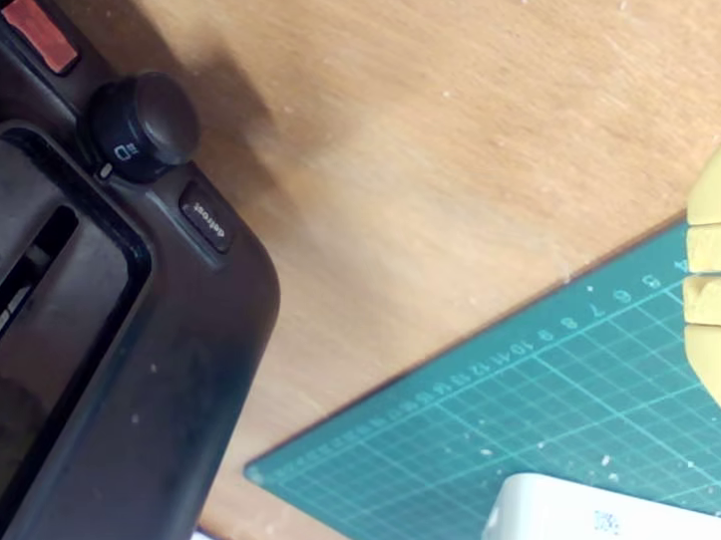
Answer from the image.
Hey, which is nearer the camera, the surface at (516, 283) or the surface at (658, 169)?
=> surface at (658, 169)
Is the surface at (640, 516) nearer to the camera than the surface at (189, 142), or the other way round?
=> surface at (189, 142)
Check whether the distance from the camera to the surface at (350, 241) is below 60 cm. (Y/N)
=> Y
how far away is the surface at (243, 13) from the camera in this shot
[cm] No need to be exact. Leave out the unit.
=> 29
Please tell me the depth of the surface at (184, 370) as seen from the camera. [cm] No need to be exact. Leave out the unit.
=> 27
